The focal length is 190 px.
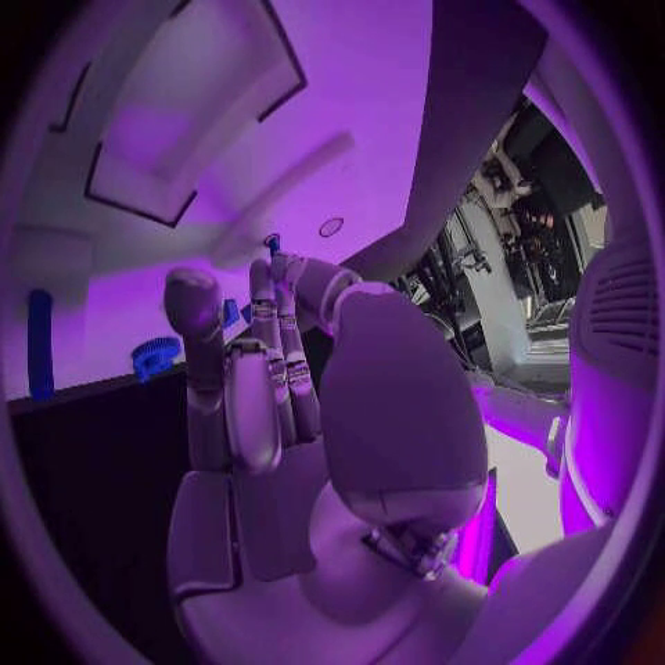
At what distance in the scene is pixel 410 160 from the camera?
11.6cm

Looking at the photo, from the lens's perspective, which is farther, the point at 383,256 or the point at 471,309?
the point at 471,309

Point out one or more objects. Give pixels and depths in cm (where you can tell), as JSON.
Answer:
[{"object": "gear", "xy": [155, 358]}, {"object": "small blue peg", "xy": [270, 245], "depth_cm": 12.4}]

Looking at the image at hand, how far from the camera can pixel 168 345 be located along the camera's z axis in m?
0.167

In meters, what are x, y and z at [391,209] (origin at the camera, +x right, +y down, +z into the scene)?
(0.067, -0.103, 0.177)

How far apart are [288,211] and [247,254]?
0.042 meters

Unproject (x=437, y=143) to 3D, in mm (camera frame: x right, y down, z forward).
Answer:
(86, -119, 105)

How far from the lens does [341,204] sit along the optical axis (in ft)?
0.429

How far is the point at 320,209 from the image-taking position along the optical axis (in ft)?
0.409

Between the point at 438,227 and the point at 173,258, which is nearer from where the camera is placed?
the point at 173,258

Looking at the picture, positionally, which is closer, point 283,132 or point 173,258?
point 283,132

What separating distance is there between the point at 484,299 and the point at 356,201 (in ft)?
9.463

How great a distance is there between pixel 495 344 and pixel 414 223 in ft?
9.510

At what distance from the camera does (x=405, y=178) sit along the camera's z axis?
13.5 centimetres

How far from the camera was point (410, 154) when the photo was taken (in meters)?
0.110

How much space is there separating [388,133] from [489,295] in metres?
2.949

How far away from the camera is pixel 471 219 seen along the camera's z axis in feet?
6.524

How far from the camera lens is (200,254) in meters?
0.102
